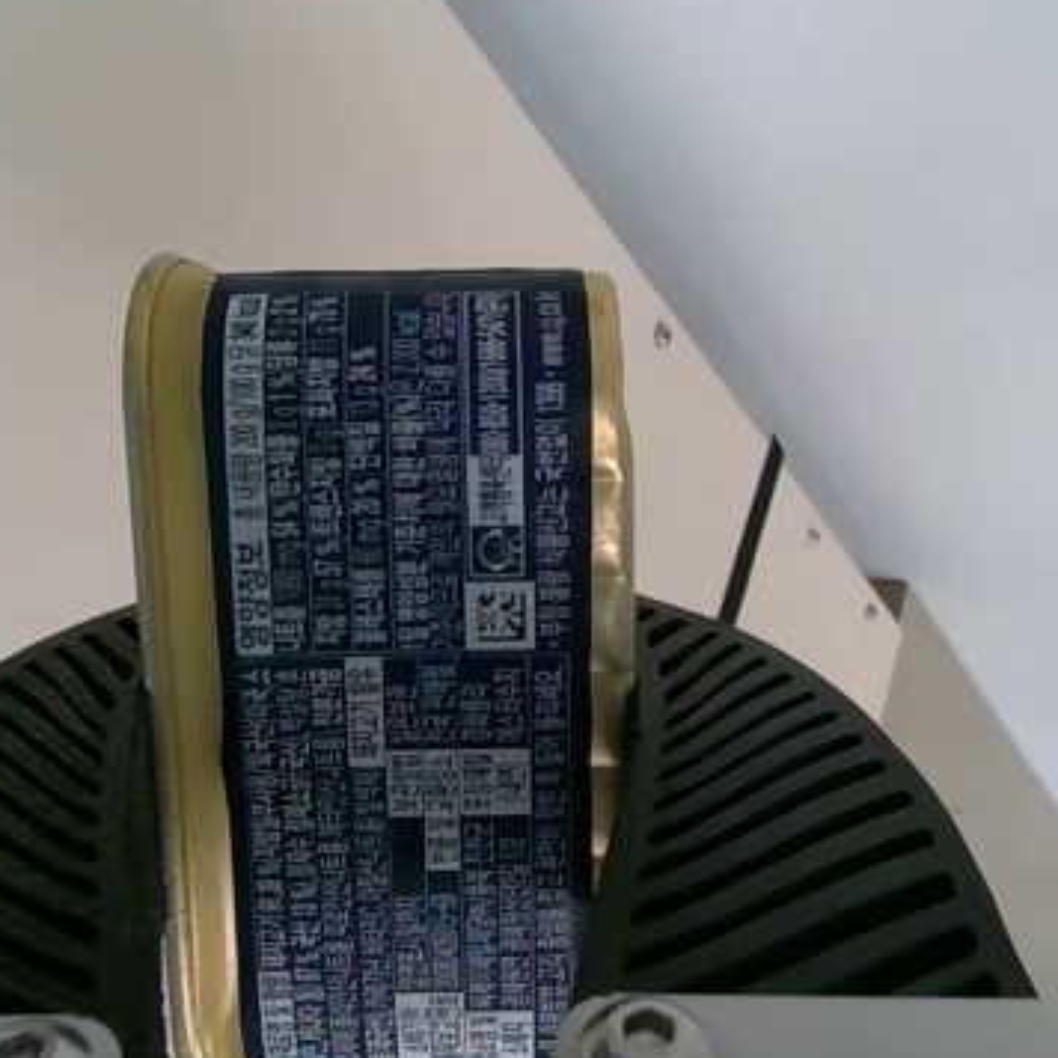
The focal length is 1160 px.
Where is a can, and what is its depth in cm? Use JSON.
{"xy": [384, 459], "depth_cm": 11.1}
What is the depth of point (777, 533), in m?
0.825
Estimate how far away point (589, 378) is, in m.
0.111
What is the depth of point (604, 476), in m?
0.112
